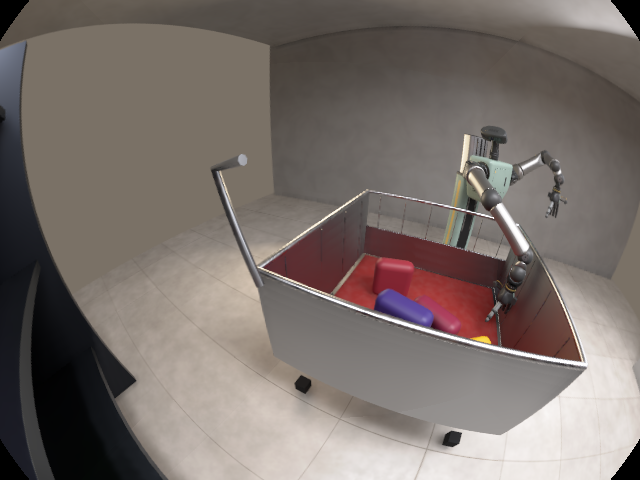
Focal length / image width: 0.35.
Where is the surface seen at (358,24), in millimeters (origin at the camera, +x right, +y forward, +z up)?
(481, 1899, 2691)

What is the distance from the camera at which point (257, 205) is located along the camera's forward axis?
343.9 cm

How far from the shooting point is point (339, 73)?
2471mm

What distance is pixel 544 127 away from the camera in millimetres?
1447

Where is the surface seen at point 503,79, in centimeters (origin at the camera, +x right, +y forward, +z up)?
(207.6, 149.8, 181.6)

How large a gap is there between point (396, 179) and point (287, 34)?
2587 millimetres

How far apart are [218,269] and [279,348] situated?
55.88 inches

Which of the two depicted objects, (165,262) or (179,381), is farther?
(165,262)

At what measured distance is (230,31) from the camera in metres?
1.874

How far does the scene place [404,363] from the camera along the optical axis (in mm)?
458

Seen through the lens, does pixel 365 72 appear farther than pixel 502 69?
Yes

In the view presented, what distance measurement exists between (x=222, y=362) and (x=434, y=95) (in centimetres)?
320.3

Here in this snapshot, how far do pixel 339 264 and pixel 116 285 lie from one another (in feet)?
7.141

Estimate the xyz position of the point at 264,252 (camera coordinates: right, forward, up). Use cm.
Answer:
(-54.6, 218.6, -12.3)

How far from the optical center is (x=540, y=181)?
1729 millimetres

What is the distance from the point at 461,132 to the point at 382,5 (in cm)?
169.1

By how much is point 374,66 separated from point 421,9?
1013 millimetres

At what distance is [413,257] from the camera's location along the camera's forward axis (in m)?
1.308

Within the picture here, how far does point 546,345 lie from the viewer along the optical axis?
0.394 metres

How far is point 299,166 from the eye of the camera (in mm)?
3426

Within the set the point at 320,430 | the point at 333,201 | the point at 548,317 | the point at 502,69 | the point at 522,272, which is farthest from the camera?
the point at 333,201

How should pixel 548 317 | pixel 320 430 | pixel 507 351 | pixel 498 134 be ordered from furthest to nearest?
1. pixel 498 134
2. pixel 320 430
3. pixel 548 317
4. pixel 507 351

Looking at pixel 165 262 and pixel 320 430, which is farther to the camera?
pixel 165 262
